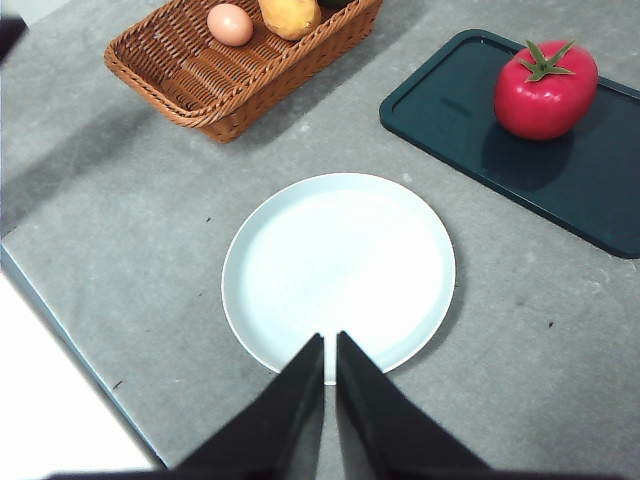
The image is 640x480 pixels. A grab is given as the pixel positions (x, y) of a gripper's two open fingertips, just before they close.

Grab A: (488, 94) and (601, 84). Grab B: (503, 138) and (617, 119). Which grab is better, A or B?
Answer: A

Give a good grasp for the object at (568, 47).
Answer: [[488, 81], [603, 99]]

